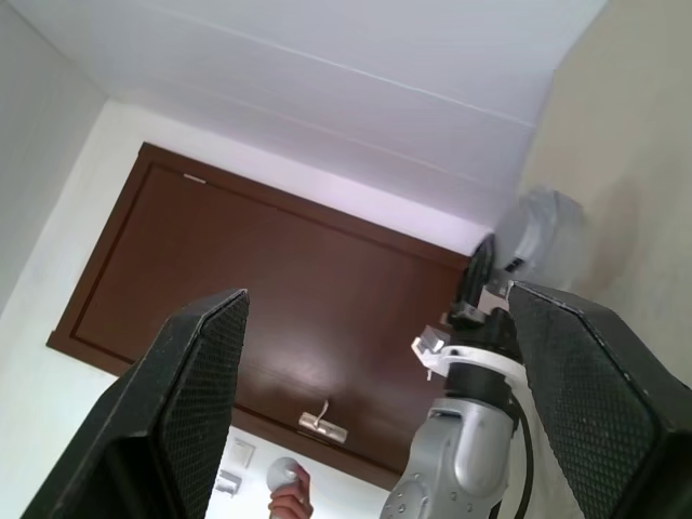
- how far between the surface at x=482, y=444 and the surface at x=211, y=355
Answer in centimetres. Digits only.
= 26.9
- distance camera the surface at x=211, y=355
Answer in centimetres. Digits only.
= 7.7
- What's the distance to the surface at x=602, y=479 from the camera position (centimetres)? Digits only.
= 6.7
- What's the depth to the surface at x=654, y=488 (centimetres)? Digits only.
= 5.9
